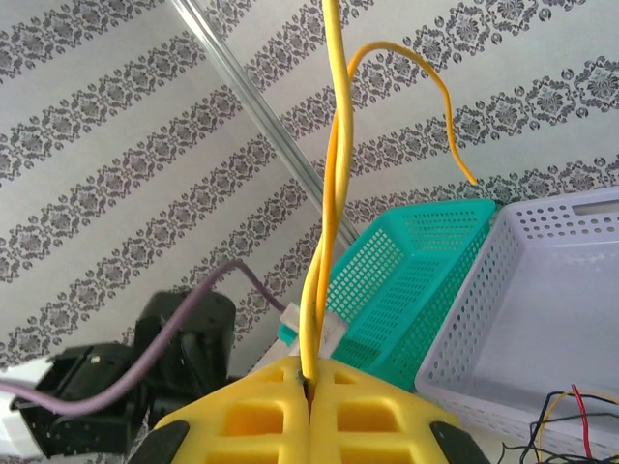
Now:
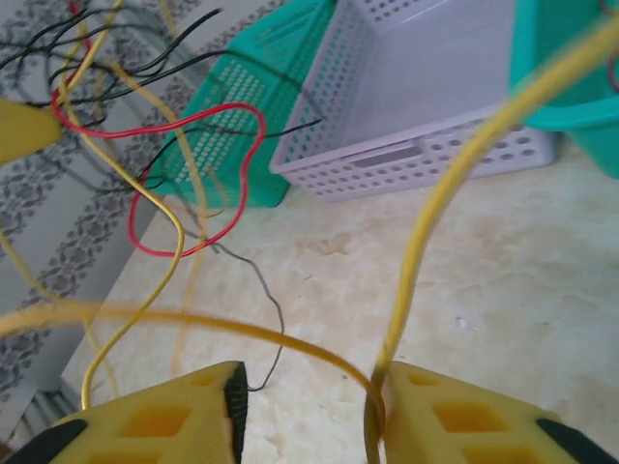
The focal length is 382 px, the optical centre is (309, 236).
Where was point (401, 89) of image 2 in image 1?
[550, 324]
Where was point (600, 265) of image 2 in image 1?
out of view
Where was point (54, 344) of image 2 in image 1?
hidden
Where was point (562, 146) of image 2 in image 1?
out of view
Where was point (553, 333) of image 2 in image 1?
out of view
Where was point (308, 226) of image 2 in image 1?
hidden
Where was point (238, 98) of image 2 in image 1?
[378, 263]
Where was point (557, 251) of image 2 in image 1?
out of view
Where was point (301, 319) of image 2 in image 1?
out of view
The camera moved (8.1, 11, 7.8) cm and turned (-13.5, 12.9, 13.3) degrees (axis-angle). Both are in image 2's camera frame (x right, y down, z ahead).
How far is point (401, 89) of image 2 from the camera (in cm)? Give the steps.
In image 1: (550, 324)
Lens distortion: small
Without the rotation = (550, 324) rotated by (13.5, -12.9, -13.3) degrees = (444, 187)
Shift in y = 187 − 89 = 98 px
Pixels from centre = 187 − 236 = -49 px
Depth = (focal length × move down − pixels from centre × move ahead) ÷ shift = (382 × 11 − (-49) × 7.8) ÷ 98 = (4202 − (-382.2)) ÷ 98 = 4584.2 ÷ 98 = 46.8 cm
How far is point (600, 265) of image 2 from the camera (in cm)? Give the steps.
In image 1: out of view, so can't triangulate
Depth ≈ 23.7 cm
